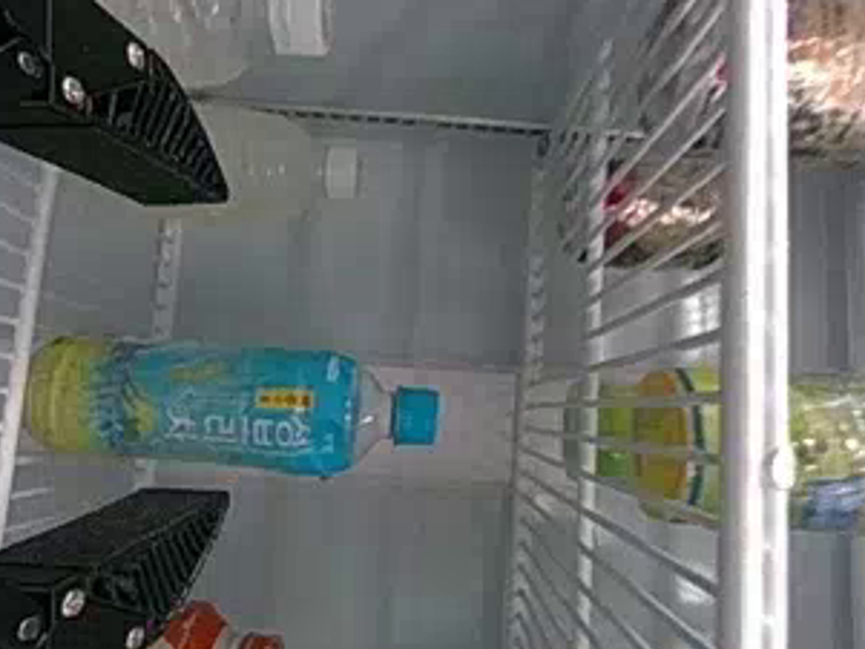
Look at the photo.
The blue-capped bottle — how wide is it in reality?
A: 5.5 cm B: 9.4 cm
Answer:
A
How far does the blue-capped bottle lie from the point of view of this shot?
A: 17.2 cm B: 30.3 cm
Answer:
B
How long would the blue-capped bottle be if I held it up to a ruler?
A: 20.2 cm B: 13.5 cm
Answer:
A
